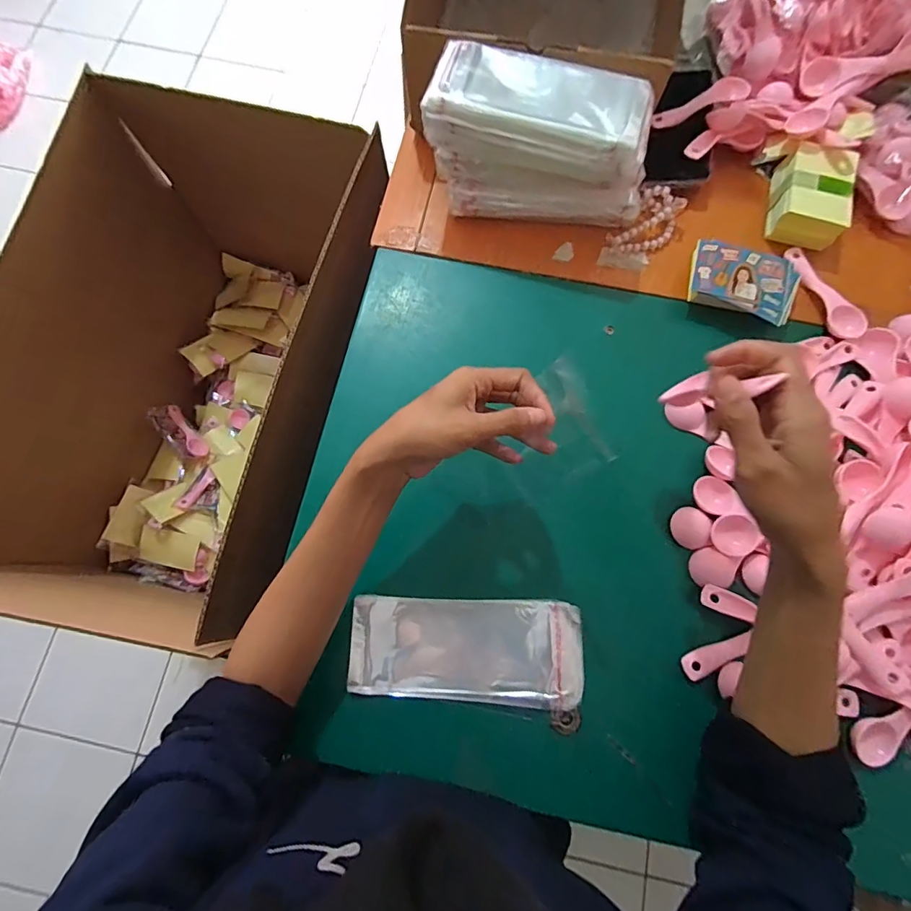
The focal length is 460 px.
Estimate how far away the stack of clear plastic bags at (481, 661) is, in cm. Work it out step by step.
Edge pixels: (349, 641), (583, 661)
True span parallel to the image plane ≈ 19.4 cm
Span in the image = √((583 − 349)² + (661 − 641)²) = 235 px
Depth = focal length × true span / span in the image = 460 × 19.4 / 235 = 38.0 cm
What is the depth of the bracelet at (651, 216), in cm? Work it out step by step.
Edge pixels: (669, 186), (621, 253)
True span parallel to the image plane ≈ 8.7 cm
Span in the image = √((669 − 621)² + (253 − 186)²) = 82 px
Depth = focal length × true span / span in the image = 460 × 8.7 / 82 = 48.8 cm
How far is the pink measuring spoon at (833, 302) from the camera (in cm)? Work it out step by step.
Edge pixels: (784, 254), (864, 333)
True span parallel to the image plane ≈ 11.5 cm
Span in the image = √((864 − 784)² + (333 − 254)²) = 112 px
Depth = focal length × true span / span in the image = 460 × 11.5 / 112 = 47.2 cm
